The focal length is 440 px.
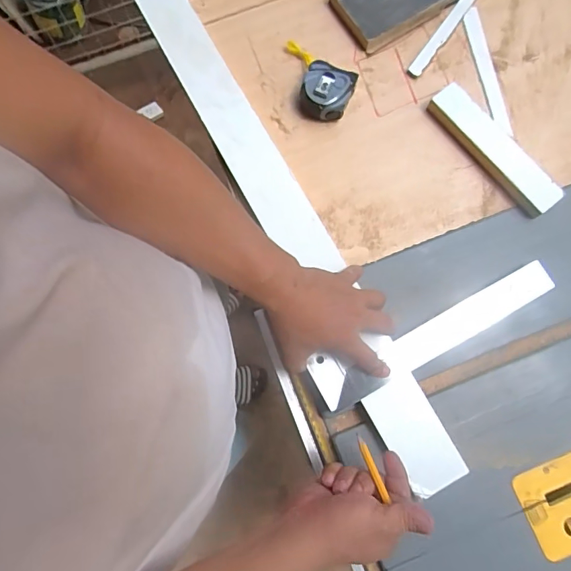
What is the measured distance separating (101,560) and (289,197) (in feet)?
1.36

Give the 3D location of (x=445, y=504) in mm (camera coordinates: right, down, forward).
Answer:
(178, 244, 494)

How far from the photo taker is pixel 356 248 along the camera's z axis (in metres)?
0.55

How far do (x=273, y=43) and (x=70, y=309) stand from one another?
0.52 metres

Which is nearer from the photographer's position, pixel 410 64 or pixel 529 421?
pixel 529 421

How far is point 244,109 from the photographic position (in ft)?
1.85

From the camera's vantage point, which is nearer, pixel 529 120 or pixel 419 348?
pixel 419 348

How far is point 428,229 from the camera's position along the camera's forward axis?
21.76 inches

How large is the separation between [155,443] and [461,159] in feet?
1.66

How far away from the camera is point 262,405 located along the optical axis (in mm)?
1349

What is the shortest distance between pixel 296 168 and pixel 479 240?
0.25 m

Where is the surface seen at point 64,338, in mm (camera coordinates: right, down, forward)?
(-109, 26, 217)

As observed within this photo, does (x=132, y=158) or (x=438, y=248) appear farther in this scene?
(x=438, y=248)

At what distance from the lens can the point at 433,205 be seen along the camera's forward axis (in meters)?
0.56

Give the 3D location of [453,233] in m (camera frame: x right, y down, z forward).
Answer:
(0.210, -0.065, 0.550)

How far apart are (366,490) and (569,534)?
0.26 metres

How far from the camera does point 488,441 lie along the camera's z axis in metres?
0.50

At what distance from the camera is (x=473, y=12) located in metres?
0.61

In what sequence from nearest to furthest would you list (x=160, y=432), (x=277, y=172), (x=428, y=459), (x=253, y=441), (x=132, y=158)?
(x=160, y=432) < (x=132, y=158) < (x=428, y=459) < (x=277, y=172) < (x=253, y=441)

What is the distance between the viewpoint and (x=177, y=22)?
1.964 ft

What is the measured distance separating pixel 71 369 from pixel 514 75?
2.086ft

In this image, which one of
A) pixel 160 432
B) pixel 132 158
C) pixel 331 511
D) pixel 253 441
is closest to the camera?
pixel 160 432

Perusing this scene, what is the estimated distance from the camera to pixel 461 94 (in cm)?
56.5
